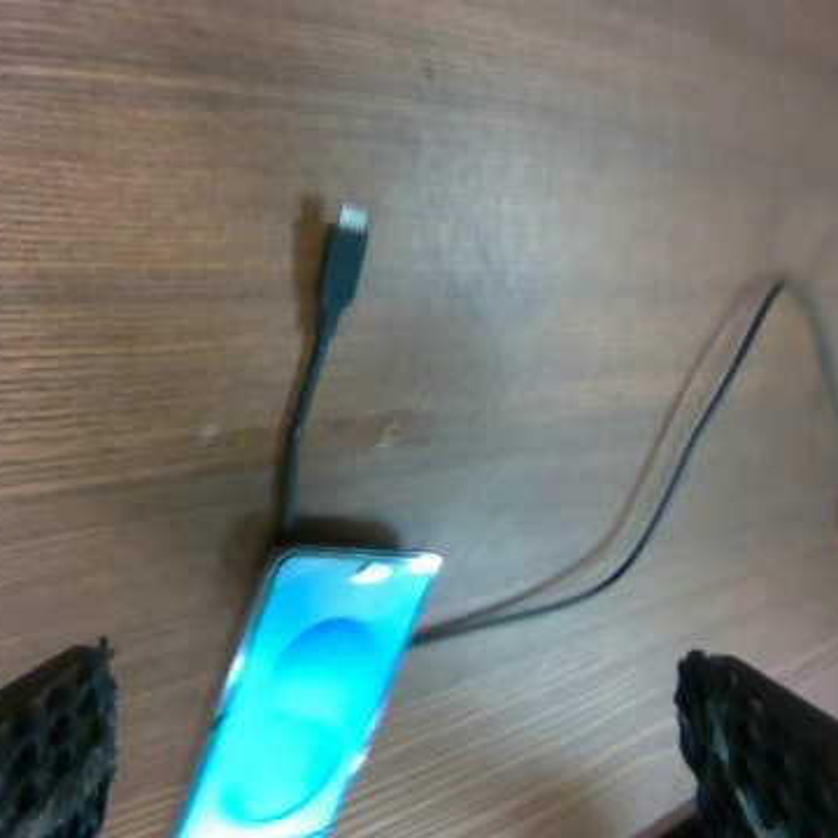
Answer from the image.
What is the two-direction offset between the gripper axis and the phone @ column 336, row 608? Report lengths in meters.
0.027 m left and 0.104 m down
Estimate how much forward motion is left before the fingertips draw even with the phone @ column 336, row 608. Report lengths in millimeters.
139 mm
